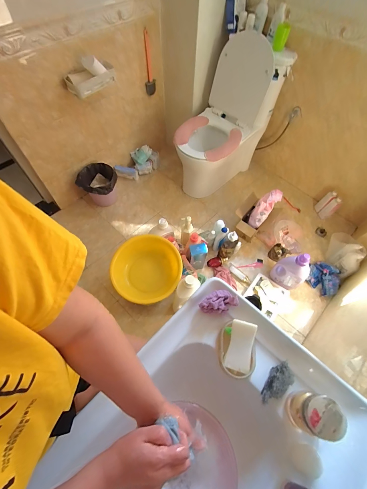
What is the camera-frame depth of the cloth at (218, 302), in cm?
60.7
